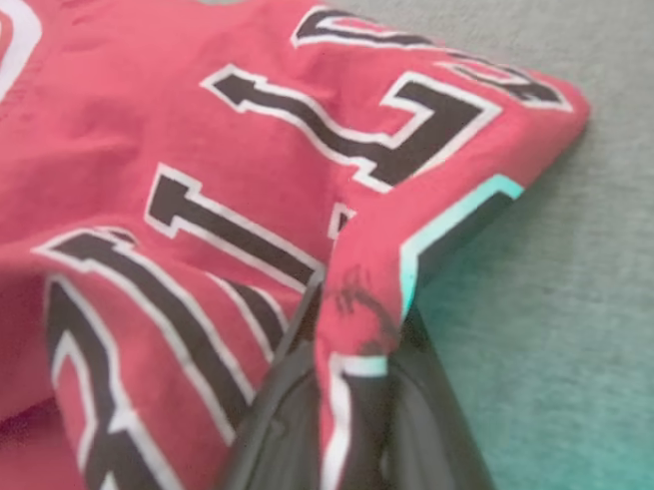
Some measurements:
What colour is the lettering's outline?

The lettering's outline is white.

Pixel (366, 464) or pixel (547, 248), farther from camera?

Pixel (547, 248) is farther.

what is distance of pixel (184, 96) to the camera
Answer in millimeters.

Somewhere near 112 millimeters.

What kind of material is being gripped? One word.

Fabric

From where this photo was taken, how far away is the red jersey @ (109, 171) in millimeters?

Close to 106 millimeters.

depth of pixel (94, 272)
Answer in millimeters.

Depth: 84 millimeters.

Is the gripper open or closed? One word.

Closed

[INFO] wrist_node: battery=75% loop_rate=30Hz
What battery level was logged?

75%

